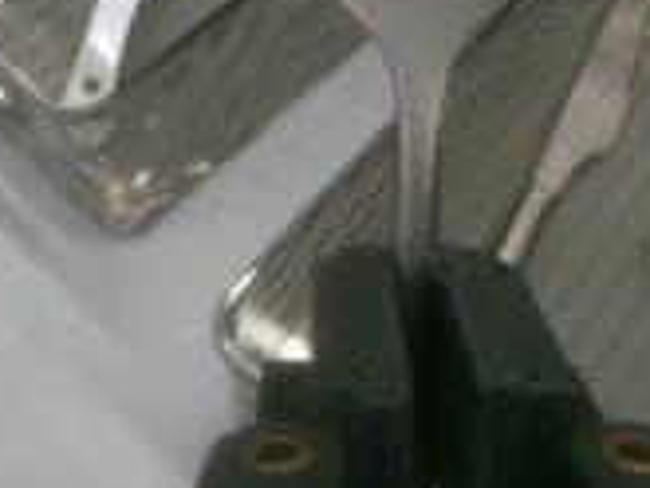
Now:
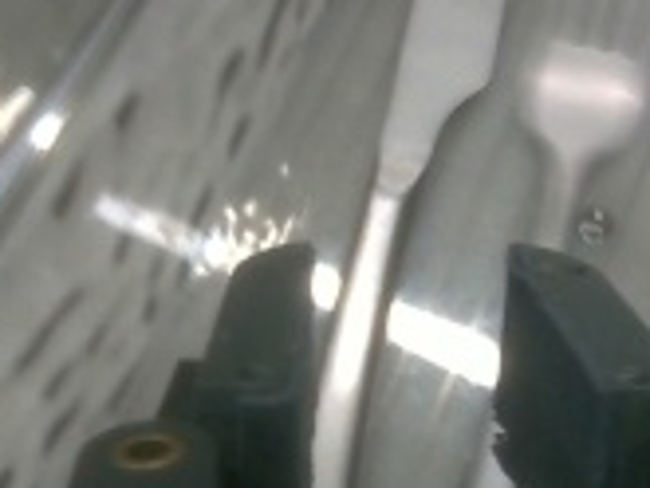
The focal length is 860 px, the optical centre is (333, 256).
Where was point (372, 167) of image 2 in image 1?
[528, 179]
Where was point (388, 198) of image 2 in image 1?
[535, 200]
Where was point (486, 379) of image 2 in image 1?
hidden
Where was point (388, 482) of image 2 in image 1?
hidden
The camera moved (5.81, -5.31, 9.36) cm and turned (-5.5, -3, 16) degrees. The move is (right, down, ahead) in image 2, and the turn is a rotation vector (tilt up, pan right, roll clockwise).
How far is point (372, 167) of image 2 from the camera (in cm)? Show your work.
In image 1: (528, 179)
Lens distortion: small
Corrected for the turn = (528, 179) rotated by (5.5, 3, -16) degrees = (538, 35)
Disparity in x = 538 − 372 = 166 px
Pixels from centre = 538 − 333 = 205 px
Depth = (focal length × move right − pixels from centre × move ahead) ÷ disparity = (860 × 5.81 − 205 × 9.36) ÷ 166 = (4996.6 − 1918.8) ÷ 166 = 3077.8 ÷ 166 = 18.5 cm
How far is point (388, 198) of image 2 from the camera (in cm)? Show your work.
In image 1: (535, 200)
Lens distortion: small
Corrected for the turn = (535, 200) rotated by (5.5, 3, -16) degrees = (550, 54)
Disparity in x = 550 − 388 = 162 px
Pixels from centre = 550 − 333 = 217 px
Depth = (focal length × move right − pixels from centre × move ahead) ÷ disparity = (860 × 5.81 − 217 × 9.36) ÷ 162 = (4996.6 − 2031.12) ÷ 162 = 2965.48 ÷ 162 = 18.3 cm
